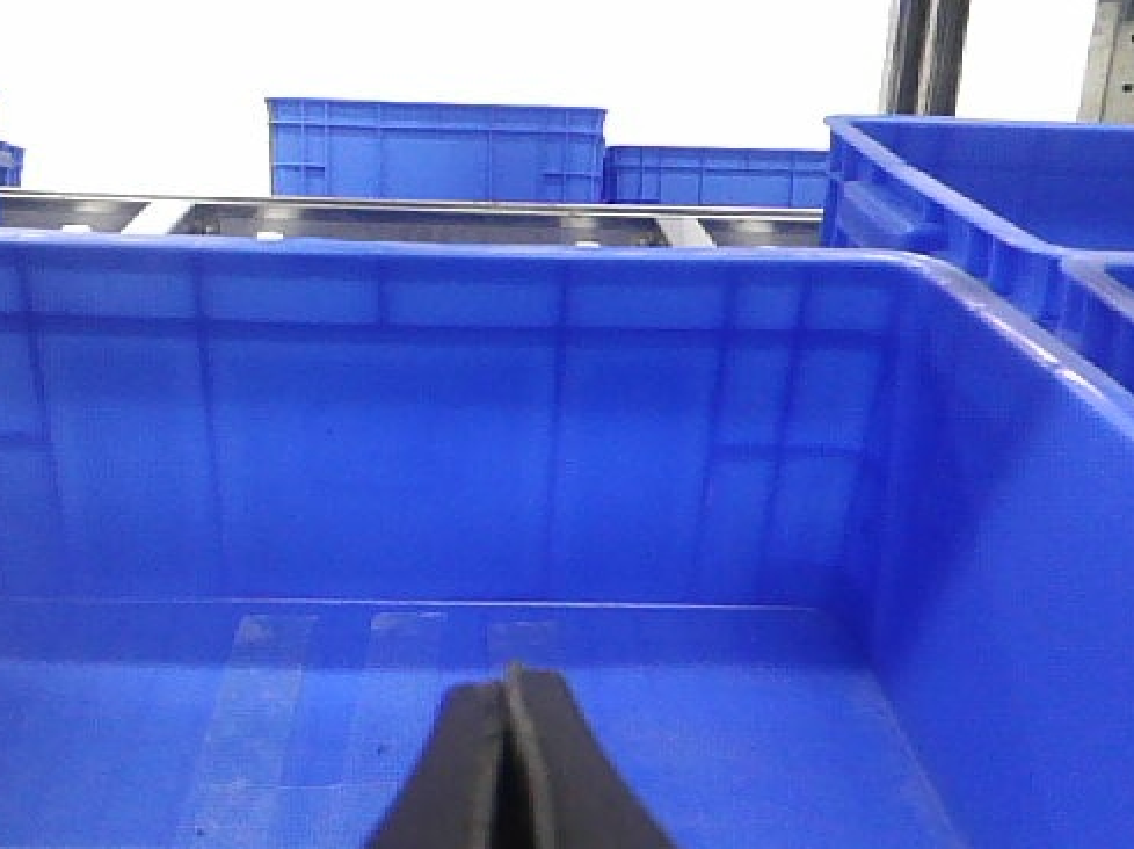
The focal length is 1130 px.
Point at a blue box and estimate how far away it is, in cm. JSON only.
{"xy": [335, 147], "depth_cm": 113.1}
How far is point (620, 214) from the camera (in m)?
0.93
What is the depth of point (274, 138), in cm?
113.1
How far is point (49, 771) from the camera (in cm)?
37.4
